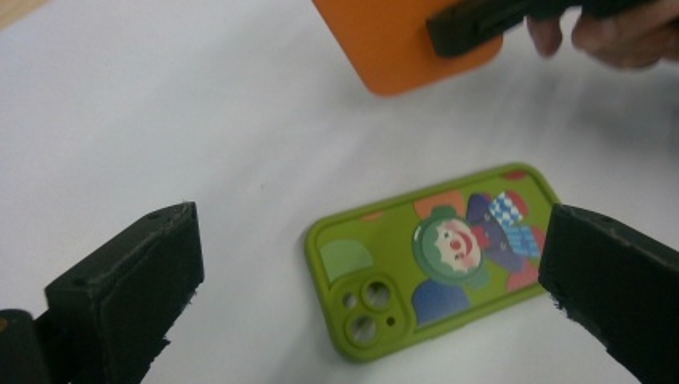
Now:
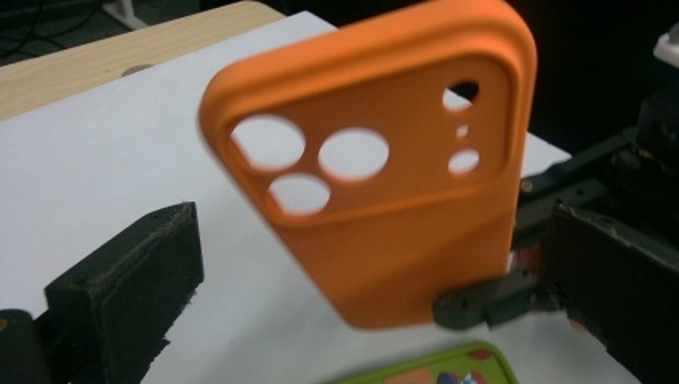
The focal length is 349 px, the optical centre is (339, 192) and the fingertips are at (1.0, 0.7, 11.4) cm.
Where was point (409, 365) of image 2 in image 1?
[439, 188]
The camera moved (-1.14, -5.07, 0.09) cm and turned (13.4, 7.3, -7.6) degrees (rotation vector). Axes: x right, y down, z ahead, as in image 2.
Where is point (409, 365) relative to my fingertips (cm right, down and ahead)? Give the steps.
Same point in image 1: (439, 188)
Lens distortion: small
Corrected for the turn = (439, 188) rotated by (-13.4, -7.3, 7.6) degrees = (389, 280)
Parallax in y = 280 - 365 = -85 px
Pixels from centre = 280 - 192 = 88 px
Depth = (focal length · move down - pixels from centre · move ahead) / parallax = (349 · (-5.07) - 88 · 0.09) / (-85) = (-1769.43 - 7.92) / (-85) = -1777.35 / (-85) = 20.9 cm
Right of the camera = (x - centre x) · depth / focal length = (409 - 339) · 20.9 / 349 = 4.2 cm
Down from the camera = (y - centre y) · depth / focal length = (365 - 192) · 20.9 / 349 = 10.4 cm
Offset = (right, down, depth) - fingertips = (4.2, 10.4, 20.9) - (1.0, 0.7, 11.4) = (3.2, 9.7, 9.5) cm
Between the fingers? no
